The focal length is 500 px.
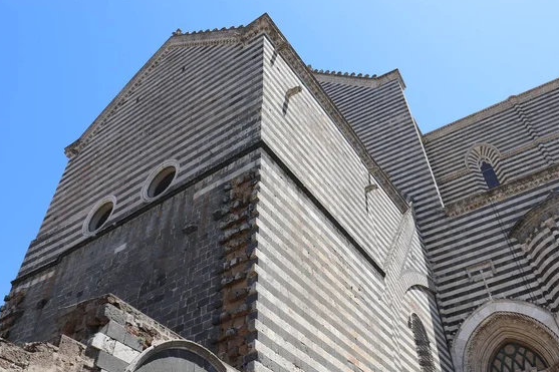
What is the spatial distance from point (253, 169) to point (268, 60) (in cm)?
345

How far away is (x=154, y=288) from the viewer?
7.90 metres

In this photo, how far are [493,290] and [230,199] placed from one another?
8.24m

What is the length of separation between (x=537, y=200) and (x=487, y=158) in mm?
4684

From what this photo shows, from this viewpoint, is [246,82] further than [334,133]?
No

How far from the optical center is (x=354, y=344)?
8.36 m

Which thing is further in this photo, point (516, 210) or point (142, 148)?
point (516, 210)

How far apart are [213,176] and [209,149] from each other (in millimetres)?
887

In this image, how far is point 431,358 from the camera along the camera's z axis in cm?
1126

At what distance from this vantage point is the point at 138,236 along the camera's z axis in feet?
29.6

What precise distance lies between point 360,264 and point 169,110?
5.61m

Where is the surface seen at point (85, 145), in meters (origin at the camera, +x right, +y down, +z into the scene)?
(-5.31, -1.10, 13.81)

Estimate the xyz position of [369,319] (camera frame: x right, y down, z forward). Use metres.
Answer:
(1.70, 2.51, 9.38)

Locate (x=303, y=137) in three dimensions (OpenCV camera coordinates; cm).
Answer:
(50, -99, 1031)

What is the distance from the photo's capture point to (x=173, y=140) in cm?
1058

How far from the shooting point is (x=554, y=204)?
12195 mm

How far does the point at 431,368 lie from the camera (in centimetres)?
1103

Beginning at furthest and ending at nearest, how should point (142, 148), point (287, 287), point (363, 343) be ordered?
point (142, 148) → point (363, 343) → point (287, 287)

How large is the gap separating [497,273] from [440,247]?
78.2 inches

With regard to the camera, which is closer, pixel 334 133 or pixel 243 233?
pixel 243 233

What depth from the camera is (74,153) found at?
45.6ft

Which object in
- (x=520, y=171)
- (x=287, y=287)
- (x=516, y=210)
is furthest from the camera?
(x=520, y=171)

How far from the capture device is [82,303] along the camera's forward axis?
16.0ft
